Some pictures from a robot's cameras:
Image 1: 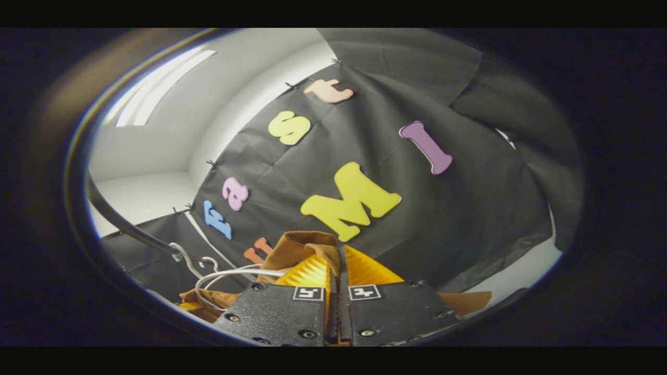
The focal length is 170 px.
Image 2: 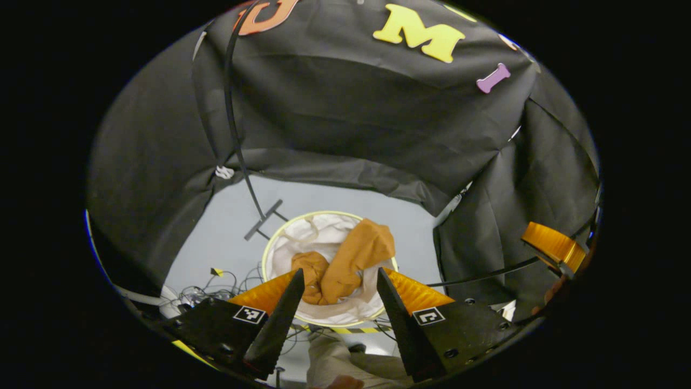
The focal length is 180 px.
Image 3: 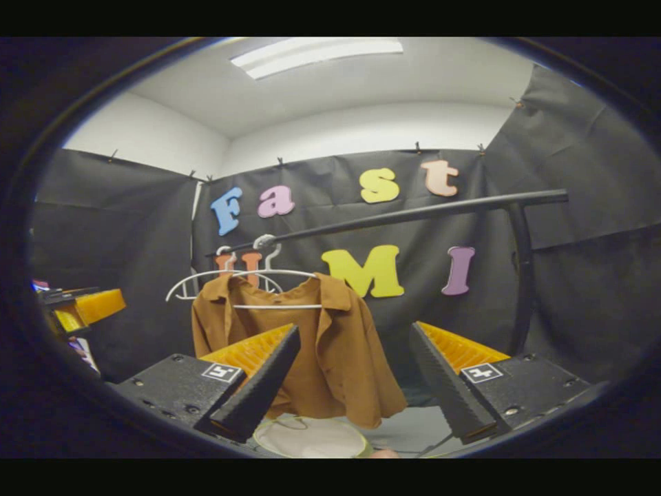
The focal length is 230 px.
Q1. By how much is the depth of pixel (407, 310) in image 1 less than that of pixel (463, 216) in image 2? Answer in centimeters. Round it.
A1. 72 centimetres

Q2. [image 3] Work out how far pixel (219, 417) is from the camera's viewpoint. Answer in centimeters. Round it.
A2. around 5 centimetres

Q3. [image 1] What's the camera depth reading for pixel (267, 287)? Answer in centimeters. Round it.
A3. around 8 centimetres

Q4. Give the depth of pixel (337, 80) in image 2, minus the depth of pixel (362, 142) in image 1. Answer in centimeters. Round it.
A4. -23 centimetres

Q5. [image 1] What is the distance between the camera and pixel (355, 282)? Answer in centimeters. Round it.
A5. around 9 centimetres

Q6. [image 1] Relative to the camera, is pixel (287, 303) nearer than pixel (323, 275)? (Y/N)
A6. Y

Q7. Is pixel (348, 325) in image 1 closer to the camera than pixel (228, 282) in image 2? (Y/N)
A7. Y

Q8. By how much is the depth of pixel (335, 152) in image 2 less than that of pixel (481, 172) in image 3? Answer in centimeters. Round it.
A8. 56 centimetres

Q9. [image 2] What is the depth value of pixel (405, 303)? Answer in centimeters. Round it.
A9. around 9 centimetres

